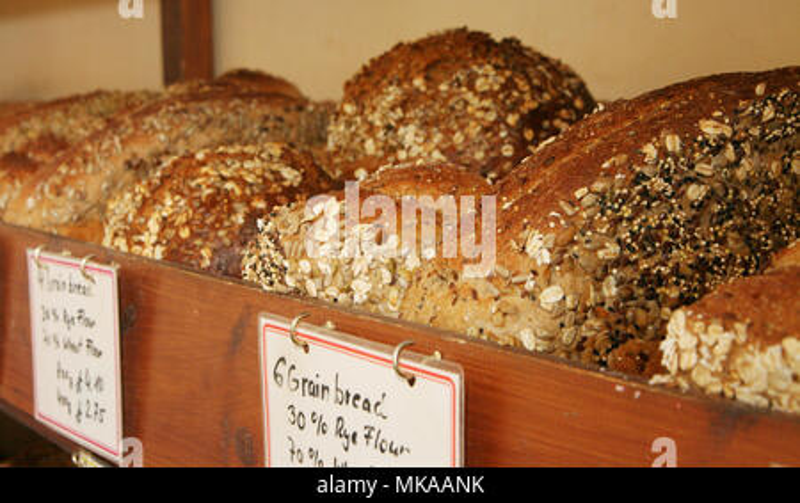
depth of the oat-topped bread loaf located at x=452, y=103: 84.1 cm.
